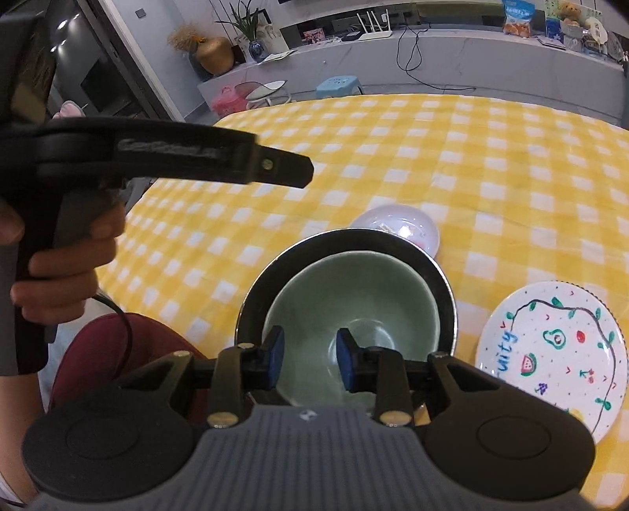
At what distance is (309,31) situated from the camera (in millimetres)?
1611

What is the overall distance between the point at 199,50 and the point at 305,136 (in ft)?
7.369

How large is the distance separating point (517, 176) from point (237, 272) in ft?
1.184

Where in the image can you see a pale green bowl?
(354, 307)

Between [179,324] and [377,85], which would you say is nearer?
[179,324]

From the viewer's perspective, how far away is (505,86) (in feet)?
3.576

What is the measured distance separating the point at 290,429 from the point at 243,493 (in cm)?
1.9

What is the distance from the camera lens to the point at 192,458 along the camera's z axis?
42 mm

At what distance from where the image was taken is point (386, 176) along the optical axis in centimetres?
35.5

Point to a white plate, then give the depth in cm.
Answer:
(550,354), 15.8 cm

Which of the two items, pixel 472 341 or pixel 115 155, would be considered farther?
pixel 472 341

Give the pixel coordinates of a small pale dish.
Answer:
(397,228)

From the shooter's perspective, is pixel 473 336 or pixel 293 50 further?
pixel 293 50

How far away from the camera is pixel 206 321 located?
0.313 metres

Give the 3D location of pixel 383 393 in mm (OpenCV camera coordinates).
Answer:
(18, 31, 66)

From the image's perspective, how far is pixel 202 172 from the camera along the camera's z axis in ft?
0.327

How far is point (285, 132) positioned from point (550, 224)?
0.478 meters

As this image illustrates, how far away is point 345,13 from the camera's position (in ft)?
4.479

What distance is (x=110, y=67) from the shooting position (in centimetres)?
175.3

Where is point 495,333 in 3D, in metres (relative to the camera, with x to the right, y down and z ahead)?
(0.136, 0.050, 0.183)
